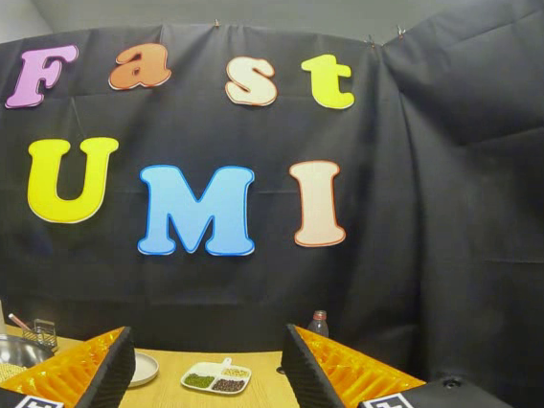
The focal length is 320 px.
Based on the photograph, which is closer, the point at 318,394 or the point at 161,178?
the point at 318,394

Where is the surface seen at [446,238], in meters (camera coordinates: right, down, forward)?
(0.533, 0.115, 0.820)

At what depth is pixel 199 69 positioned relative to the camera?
1.066 m

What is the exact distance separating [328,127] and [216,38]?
63.9 cm

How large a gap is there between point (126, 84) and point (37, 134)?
0.404m

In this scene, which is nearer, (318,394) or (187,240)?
(318,394)

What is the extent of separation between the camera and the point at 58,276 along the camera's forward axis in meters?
0.805

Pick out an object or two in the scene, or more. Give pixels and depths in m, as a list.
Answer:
- small plate (144,369): 0.650 m

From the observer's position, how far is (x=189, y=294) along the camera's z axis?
891mm

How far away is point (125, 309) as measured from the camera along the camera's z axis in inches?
32.99

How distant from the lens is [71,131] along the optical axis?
35.39 inches

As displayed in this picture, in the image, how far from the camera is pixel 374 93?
1143 mm

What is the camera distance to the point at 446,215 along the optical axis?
32.90 inches

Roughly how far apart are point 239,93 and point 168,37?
1.458 feet

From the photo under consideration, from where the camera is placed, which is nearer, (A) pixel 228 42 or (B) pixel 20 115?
(B) pixel 20 115

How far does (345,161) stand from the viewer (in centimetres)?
106.4

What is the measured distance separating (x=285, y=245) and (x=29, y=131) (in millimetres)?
1047

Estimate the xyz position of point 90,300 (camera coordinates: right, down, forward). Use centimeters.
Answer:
(-56.5, 35.9, 81.7)
